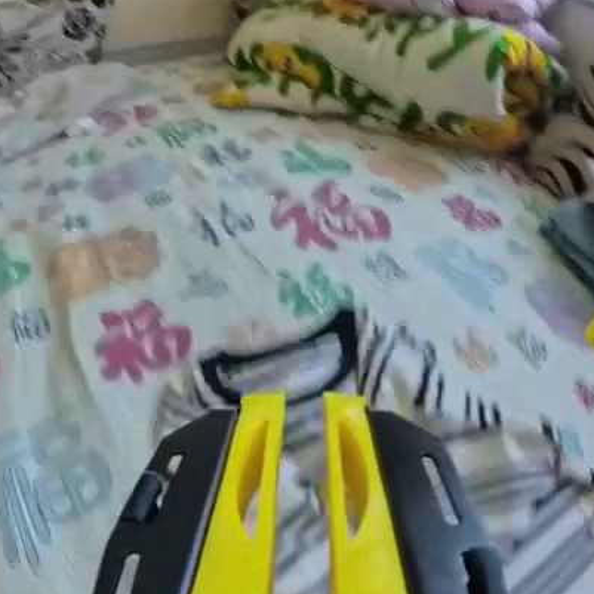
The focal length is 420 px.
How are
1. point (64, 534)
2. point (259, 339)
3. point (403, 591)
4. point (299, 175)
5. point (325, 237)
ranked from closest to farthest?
point (403, 591)
point (64, 534)
point (259, 339)
point (325, 237)
point (299, 175)

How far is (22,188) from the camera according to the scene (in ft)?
2.61

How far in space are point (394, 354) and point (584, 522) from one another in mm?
309

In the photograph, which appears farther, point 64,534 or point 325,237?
point 325,237

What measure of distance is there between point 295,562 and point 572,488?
1.099ft

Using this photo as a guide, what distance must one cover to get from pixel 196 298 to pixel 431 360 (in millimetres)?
323

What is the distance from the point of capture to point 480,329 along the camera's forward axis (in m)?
0.56

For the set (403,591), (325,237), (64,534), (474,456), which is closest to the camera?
(403,591)

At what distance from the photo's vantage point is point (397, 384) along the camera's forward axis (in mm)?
474

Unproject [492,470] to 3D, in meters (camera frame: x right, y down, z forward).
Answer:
(0.216, 0.181, 0.396)

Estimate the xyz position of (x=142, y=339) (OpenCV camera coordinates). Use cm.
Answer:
(-19.5, 4.9, 50.7)

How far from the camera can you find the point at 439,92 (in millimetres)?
916

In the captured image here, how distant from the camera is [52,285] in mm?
573

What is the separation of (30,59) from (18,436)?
1.26 m

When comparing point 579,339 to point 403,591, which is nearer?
point 403,591

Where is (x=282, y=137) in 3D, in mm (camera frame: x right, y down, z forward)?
(-35, -379, 964)

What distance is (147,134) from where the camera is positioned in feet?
3.15

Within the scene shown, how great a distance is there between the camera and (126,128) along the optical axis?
39.13 inches

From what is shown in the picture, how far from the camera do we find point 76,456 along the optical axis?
0.39 meters

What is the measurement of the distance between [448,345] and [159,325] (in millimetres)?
381

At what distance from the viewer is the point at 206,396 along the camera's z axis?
17.74 inches

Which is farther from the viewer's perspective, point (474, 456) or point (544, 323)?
point (544, 323)

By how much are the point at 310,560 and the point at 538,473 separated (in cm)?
27.6
